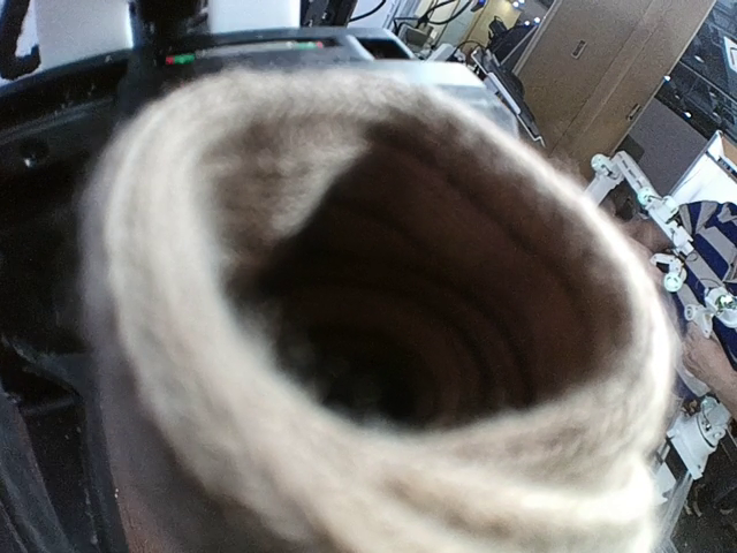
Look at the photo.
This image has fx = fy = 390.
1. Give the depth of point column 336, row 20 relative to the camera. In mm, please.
roughly 347 mm
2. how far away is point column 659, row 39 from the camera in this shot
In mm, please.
roughly 1762 mm
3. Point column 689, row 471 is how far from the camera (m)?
roughly 0.630 m
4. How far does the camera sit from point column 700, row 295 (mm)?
roughly 688 mm
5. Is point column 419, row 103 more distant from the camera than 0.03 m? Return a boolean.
true
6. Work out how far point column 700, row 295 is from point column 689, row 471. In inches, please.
roughly 16.2 in
